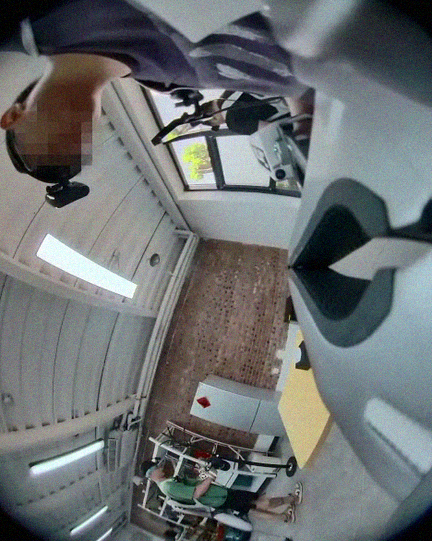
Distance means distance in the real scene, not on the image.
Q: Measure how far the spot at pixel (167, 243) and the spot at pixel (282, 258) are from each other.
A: 2.31 meters
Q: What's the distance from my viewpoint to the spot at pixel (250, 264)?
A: 2.69 meters
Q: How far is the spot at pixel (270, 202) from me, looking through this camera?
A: 1.81 meters
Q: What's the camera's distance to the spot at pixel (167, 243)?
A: 2.64 meters
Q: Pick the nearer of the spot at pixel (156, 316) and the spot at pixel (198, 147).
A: the spot at pixel (198, 147)
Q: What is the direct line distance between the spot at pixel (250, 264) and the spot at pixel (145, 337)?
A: 2.50 meters
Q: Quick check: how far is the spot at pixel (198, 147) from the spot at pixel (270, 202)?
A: 1.29 meters
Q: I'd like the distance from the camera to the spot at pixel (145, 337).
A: 2.37 meters
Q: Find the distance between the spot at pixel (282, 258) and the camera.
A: 2.60 meters
